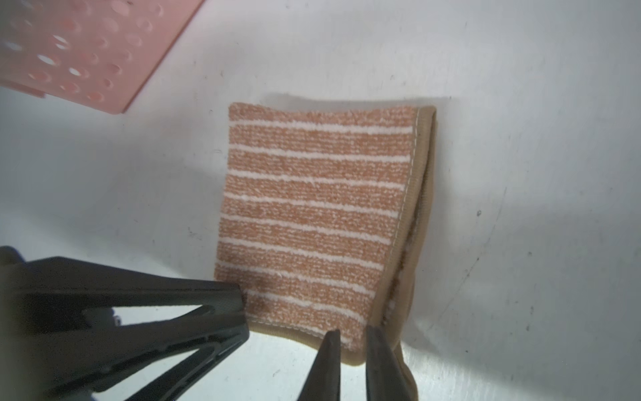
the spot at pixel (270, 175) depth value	5 inches.
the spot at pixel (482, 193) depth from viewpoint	5 inches.
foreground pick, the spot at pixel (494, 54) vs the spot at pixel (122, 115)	The spot at pixel (494, 54).
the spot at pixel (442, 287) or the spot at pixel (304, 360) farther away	The spot at pixel (304, 360).
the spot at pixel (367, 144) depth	5 inches.
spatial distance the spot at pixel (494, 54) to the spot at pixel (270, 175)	5 inches.
